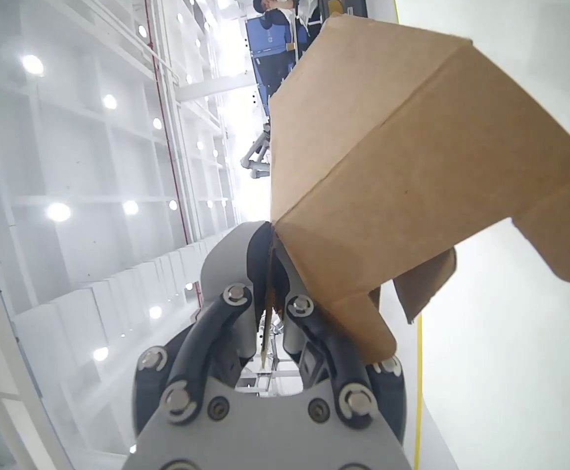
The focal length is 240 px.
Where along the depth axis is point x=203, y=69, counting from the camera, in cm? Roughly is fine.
Approximately 744 cm.
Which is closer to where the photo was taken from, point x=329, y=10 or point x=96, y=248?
Point x=329, y=10.
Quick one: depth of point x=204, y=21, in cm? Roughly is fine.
Approximately 706 cm.
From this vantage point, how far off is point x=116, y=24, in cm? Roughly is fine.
Approximately 450 cm.
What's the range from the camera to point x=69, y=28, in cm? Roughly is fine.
Approximately 364 cm.
